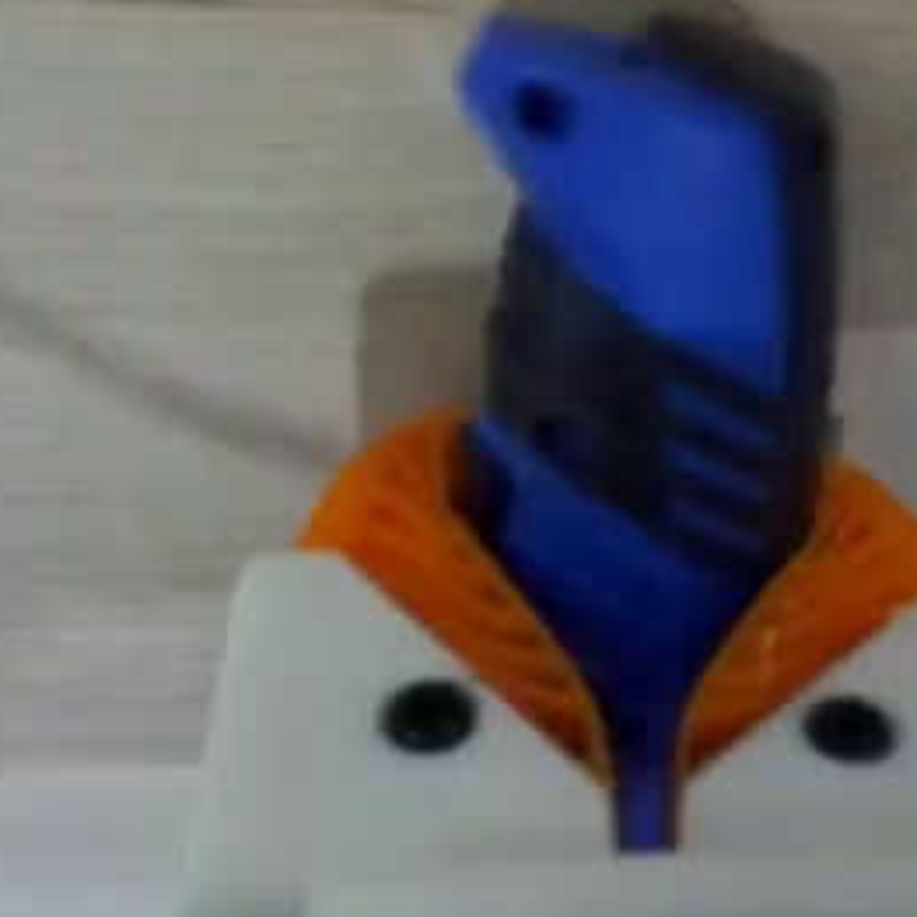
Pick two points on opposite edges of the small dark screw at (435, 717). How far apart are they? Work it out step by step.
Real size ≈ 1.1 cm
Opposite edges: (383, 717), (474, 717)
Size in pixels = 474 - 383 = 91 px
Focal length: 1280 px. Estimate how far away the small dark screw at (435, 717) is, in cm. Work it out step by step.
Depth = focal length · real size / size in pixels = 1280 · 1.1 / 91 = 15.5 cm
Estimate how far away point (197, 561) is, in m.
0.209
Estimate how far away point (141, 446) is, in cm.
19.7
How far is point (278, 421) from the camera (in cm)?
19.6
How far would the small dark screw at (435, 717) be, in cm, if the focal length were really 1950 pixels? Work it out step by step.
Depth = focal length · real size / size in pixels = 1950 · 1.1 / 91 = 23.6 cm
